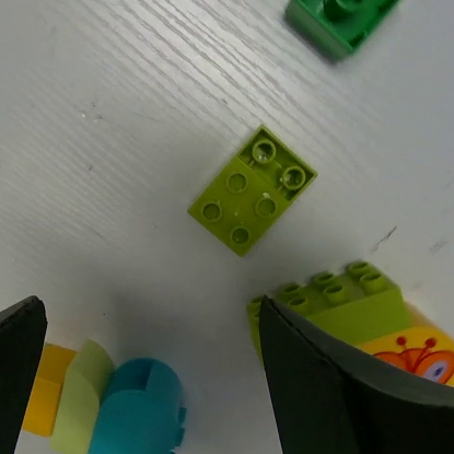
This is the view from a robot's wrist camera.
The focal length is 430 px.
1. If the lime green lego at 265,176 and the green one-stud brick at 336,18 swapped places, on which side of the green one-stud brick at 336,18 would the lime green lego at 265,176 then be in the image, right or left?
Right
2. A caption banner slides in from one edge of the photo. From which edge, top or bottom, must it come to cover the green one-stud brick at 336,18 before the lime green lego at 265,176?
Top
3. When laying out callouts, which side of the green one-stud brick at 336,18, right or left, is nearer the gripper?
Left
